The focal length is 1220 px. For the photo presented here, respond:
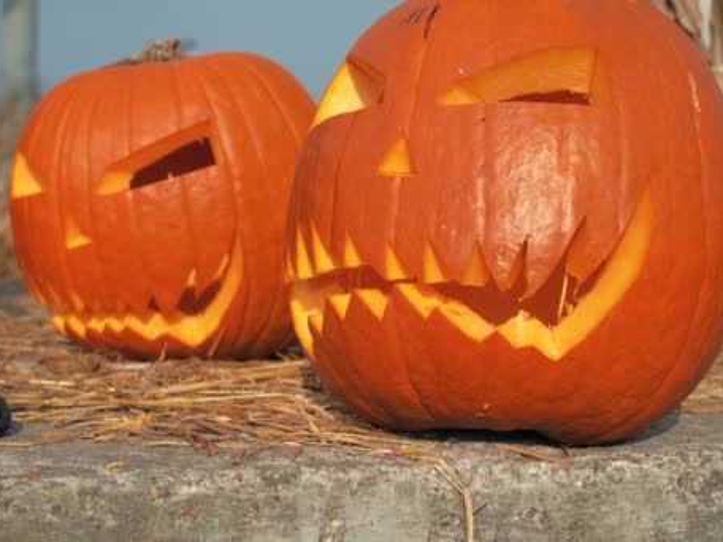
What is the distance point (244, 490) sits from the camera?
2.04 meters

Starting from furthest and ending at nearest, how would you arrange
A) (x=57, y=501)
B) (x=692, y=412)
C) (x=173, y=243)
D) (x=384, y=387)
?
(x=173, y=243), (x=692, y=412), (x=384, y=387), (x=57, y=501)

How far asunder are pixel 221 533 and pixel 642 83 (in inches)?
44.0

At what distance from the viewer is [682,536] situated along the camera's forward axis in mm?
2220

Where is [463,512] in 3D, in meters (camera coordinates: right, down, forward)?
(0.18, 0.42, 2.10)

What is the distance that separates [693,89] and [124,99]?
1746 mm

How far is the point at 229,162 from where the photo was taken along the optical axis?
11.1ft

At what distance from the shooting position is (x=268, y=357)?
373cm

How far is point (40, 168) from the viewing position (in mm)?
3545

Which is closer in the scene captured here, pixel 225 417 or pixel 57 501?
pixel 57 501

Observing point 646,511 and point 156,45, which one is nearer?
point 646,511

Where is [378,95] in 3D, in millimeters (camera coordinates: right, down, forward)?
(35, -364, 2527)

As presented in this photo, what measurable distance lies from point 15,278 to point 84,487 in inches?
264

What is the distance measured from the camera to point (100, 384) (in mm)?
3081

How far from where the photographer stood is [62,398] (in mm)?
2806

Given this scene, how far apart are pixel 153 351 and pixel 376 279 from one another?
1.39 m

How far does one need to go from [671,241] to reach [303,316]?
2.62ft

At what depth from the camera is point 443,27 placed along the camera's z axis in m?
2.38

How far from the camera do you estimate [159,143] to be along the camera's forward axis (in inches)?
134

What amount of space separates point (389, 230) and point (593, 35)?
0.54 metres

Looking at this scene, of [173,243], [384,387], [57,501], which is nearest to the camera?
[57,501]

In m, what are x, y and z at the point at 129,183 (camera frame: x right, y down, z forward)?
(-0.67, -0.25, 3.50)

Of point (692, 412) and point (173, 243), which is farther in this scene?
point (173, 243)
